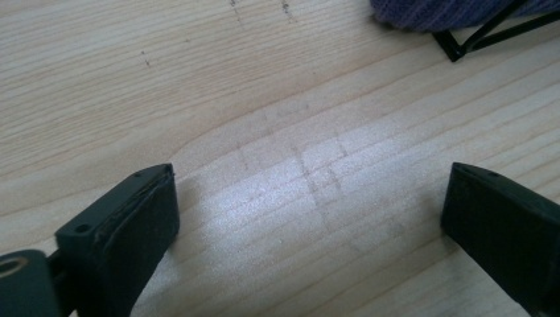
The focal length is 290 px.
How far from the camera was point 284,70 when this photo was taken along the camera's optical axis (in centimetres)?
11.9

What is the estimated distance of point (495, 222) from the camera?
0.067m

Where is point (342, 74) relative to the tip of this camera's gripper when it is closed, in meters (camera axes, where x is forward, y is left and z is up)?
(0.004, -0.016, 0.042)

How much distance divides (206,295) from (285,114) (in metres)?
0.071

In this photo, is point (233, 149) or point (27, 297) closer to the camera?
point (27, 297)

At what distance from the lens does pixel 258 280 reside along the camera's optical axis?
97mm

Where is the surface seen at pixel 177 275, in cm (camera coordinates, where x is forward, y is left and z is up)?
(9.7, 3.5, -4.0)

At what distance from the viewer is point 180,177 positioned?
0.107 meters

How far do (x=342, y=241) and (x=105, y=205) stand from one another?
73mm

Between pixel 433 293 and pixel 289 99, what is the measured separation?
8.6cm

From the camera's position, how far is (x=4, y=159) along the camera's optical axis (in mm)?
109

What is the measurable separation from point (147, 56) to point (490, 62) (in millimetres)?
144

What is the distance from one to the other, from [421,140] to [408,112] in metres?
0.012

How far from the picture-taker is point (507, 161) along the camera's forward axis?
10.6 cm

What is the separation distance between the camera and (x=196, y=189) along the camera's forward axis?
0.346 ft

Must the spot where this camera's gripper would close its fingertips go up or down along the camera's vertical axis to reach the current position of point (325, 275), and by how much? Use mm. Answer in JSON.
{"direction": "down", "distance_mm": 32}

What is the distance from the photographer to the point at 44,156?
4.32 inches

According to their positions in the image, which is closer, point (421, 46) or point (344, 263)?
point (344, 263)

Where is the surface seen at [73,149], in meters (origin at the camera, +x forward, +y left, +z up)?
(0.110, 0.080, 0.003)

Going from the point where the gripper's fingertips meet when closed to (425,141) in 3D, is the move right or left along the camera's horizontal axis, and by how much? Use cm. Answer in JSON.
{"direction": "right", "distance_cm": 4.6}

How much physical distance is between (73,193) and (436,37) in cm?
15.8

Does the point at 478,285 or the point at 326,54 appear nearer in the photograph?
the point at 478,285

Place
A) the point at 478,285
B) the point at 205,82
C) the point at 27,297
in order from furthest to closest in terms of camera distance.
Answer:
the point at 205,82
the point at 478,285
the point at 27,297

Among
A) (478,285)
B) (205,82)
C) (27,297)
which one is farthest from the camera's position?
(205,82)

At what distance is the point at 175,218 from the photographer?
88 millimetres

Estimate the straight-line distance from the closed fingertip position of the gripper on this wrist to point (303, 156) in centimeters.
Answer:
1.0

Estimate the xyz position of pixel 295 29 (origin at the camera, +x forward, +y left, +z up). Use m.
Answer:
(0.124, -0.006, 0.056)
